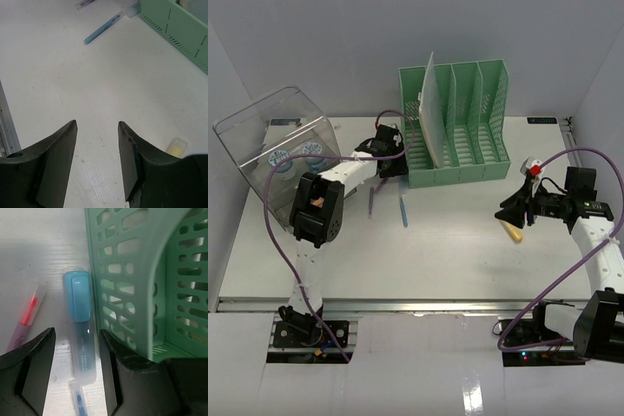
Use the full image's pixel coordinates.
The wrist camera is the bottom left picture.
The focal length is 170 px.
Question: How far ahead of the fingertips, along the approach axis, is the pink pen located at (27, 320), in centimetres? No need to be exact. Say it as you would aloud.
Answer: One centimetre

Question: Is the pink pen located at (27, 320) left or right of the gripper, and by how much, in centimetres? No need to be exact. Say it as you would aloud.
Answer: Left by four centimetres

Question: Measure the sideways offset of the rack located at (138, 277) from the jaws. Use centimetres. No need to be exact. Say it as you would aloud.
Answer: Right by four centimetres

